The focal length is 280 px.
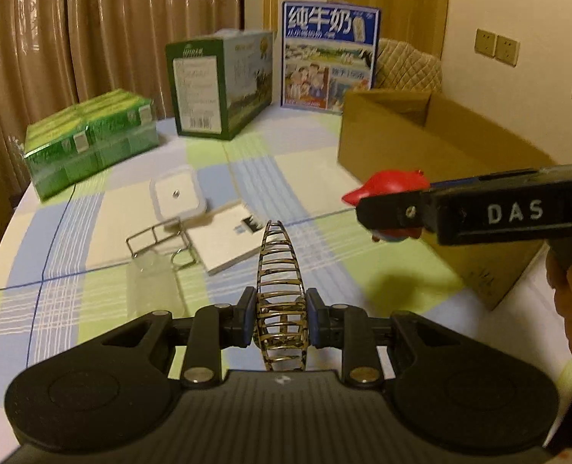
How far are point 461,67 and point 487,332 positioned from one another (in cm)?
92.8

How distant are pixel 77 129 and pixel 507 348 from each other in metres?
0.678

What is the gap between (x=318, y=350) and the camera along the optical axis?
0.742ft

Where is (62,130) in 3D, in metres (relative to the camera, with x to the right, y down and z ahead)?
(-0.394, -0.177, 0.362)

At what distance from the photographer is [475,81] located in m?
0.699

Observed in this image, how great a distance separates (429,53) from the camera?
74.6 centimetres

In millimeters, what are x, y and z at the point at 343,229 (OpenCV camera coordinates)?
(71, -3, 346)

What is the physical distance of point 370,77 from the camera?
563 mm

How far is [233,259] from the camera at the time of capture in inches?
11.69

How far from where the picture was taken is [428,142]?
0.269 meters

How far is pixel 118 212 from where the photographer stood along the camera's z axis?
1.167 ft

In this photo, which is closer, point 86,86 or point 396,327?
point 396,327

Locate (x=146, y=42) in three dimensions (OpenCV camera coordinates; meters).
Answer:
(-0.665, -0.903, 1.014)

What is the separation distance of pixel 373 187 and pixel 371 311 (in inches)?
5.78

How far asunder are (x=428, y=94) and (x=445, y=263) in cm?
33.2

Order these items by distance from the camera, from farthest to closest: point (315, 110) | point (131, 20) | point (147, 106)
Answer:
1. point (131, 20)
2. point (315, 110)
3. point (147, 106)

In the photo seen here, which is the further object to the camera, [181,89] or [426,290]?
[181,89]

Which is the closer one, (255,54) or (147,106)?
(147,106)

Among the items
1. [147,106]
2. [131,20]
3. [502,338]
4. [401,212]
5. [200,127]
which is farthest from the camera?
[131,20]

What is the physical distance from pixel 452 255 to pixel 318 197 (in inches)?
7.71

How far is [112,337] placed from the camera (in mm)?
72

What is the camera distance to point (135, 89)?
1156 millimetres

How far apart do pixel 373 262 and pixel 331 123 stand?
1.333ft
